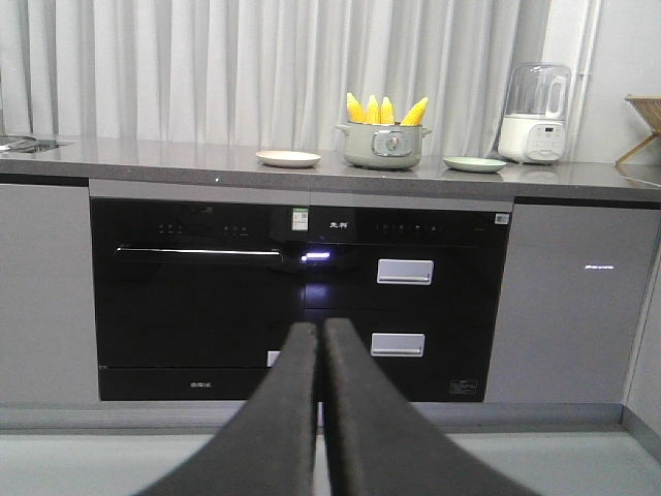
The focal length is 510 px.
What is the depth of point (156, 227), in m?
1.391
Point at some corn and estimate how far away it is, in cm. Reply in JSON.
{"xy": [384, 109], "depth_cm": 165.1}
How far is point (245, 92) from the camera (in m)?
1.927
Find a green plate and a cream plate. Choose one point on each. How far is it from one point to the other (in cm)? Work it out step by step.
Green plate: at (475, 163), depth: about 169.6 cm
Cream plate: at (288, 158), depth: about 154.5 cm
Offset across the image: about 60.8 cm
Depth offset = 169.6 - 154.5 = 15.1 cm
Distance = sqrt(offset across the image^2 + depth offset^2) = sqrt(60.8^2 + 15.1^2) = 62.6 cm
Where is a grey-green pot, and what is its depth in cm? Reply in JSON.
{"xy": [382, 146], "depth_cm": 147.6}
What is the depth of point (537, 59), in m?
2.003
